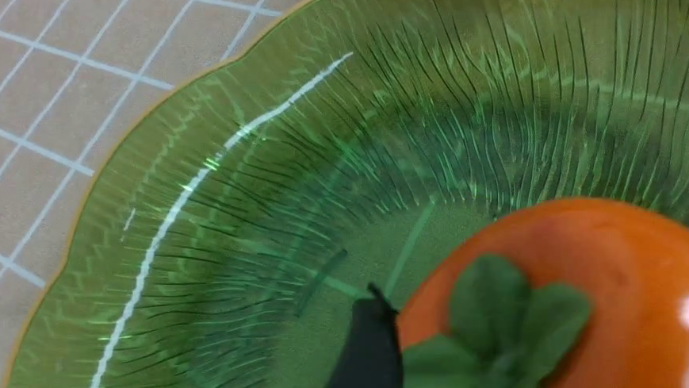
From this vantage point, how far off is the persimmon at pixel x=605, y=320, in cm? 12.0 cm.
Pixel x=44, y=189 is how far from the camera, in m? 0.327 m.
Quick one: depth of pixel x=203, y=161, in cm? 25.8 cm.
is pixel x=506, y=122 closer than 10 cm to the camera No.
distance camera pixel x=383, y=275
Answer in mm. 234 mm.
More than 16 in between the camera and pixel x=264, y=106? No.
